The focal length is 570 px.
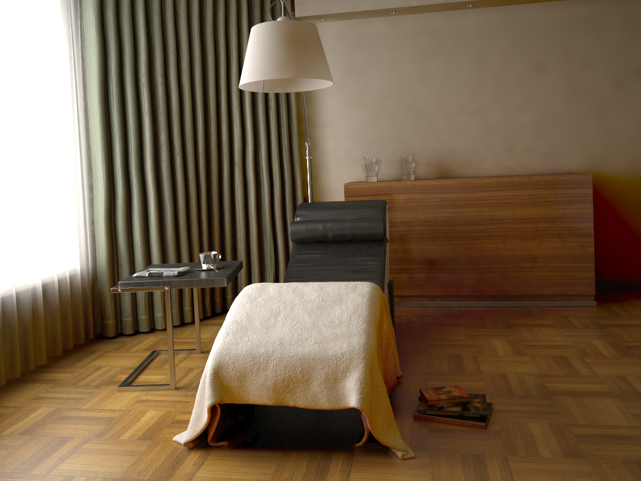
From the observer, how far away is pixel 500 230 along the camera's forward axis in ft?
12.8

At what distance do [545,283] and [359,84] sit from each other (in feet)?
6.57

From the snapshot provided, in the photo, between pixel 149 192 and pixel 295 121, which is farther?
pixel 295 121

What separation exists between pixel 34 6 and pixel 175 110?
1.02 m

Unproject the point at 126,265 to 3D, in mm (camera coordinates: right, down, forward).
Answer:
(-1234, 155, 3631)

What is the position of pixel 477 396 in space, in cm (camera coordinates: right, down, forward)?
(65, 64, 241)

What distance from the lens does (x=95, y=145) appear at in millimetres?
3474

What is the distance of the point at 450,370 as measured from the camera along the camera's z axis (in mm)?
2835

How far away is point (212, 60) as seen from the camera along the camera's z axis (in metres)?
3.85

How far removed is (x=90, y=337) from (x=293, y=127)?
6.62ft

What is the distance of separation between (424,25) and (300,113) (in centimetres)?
117

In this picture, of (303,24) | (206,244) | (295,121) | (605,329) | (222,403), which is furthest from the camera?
(295,121)

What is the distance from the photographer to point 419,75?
4.28 m

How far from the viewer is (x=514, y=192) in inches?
152

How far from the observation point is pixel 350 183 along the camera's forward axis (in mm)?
4040

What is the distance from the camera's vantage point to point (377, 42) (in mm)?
4295

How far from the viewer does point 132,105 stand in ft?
11.6

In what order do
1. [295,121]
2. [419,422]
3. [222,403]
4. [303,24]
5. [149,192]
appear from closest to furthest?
[222,403] → [419,422] → [303,24] → [149,192] → [295,121]

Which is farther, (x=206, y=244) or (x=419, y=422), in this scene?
(x=206, y=244)

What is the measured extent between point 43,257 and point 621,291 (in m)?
3.92

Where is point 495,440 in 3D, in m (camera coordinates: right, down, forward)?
(0.64, 0.72, 2.13)

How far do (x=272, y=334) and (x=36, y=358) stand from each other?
1.61 meters
